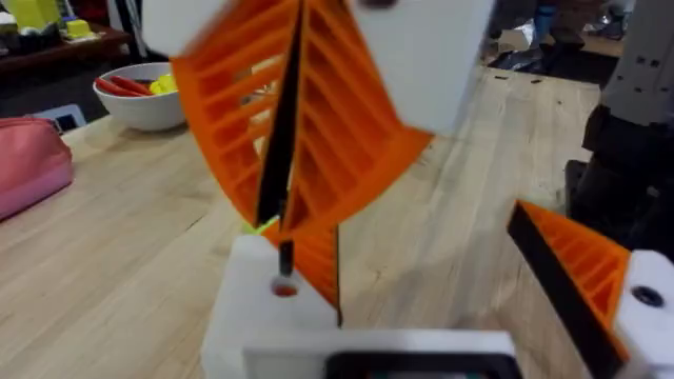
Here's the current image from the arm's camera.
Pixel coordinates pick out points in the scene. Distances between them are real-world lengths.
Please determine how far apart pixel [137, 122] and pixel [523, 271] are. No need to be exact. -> ~54 cm
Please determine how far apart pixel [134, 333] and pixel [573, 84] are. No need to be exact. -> ~91 cm
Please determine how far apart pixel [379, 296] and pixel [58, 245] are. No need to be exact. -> ~33 cm
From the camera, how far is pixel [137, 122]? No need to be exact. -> I'd say 56 cm.
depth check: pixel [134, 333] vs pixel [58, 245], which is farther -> That would be pixel [58, 245].
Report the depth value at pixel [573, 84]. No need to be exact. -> I'd estimate 81 cm.
